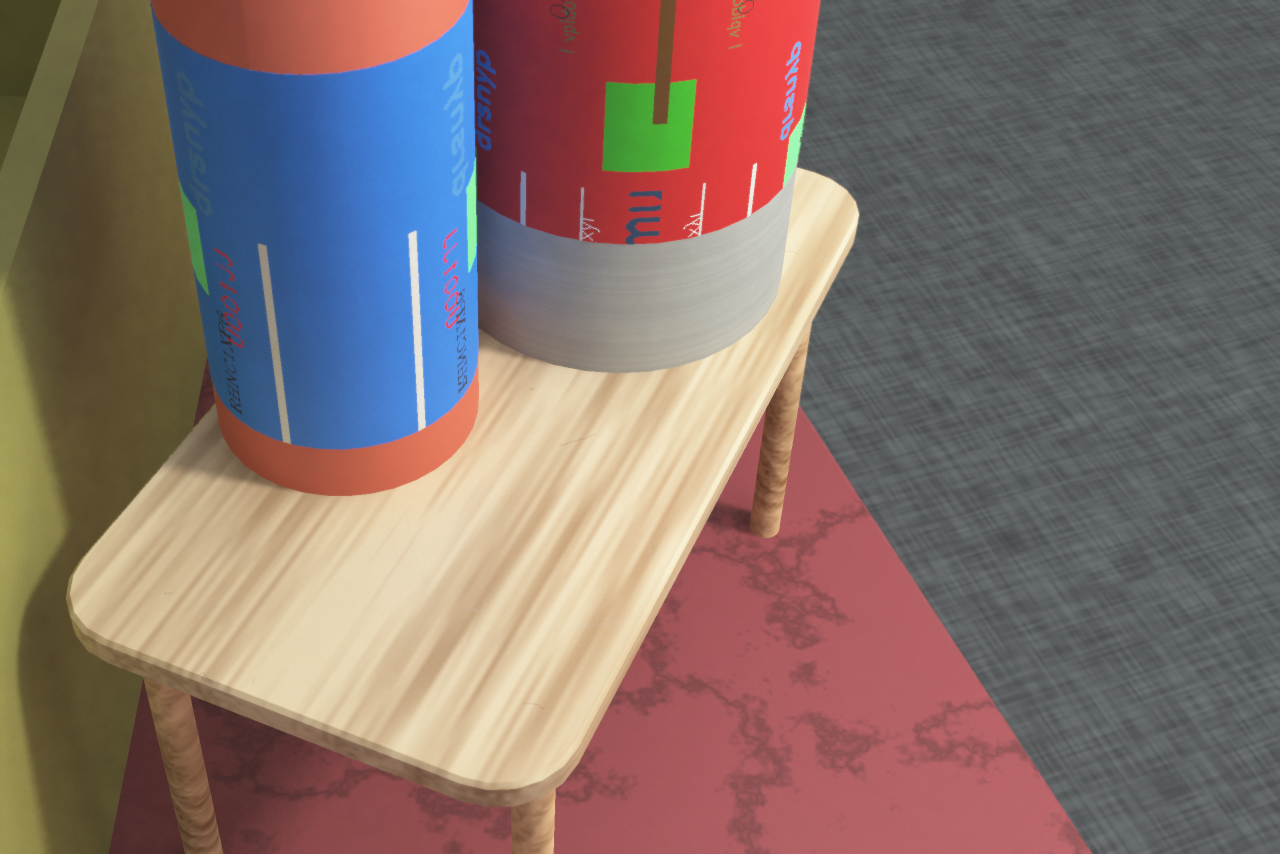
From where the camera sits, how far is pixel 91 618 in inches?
14.66

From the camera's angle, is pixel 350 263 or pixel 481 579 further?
pixel 481 579

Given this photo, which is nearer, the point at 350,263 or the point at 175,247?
the point at 350,263

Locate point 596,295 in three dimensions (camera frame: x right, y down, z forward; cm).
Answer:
(-1.0, -3.1, 41.6)

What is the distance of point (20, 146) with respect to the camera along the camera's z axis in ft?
1.335

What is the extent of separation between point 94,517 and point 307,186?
0.152m

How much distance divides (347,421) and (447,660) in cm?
5.6

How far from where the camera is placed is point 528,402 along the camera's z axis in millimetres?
424

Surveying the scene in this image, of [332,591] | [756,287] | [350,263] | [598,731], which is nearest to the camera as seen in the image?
[350,263]

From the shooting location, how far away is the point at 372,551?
38.9cm

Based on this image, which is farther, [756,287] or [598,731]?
[598,731]

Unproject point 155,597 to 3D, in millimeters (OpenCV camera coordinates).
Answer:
(-102, 36, 377)

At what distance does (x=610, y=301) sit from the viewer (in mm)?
417

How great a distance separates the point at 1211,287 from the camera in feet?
5.644

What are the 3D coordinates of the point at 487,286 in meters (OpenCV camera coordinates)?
(-0.037, -0.034, 0.430)

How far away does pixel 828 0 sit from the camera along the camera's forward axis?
2052 millimetres

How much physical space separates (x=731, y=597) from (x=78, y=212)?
223mm

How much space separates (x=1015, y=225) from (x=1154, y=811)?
0.676 metres

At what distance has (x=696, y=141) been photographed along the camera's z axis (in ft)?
1.274

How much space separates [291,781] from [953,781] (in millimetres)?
183

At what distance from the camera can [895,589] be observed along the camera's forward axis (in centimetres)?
55.0

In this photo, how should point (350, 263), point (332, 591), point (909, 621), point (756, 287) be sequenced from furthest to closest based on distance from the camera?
point (909, 621) → point (756, 287) → point (332, 591) → point (350, 263)

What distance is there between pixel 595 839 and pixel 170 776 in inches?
4.54
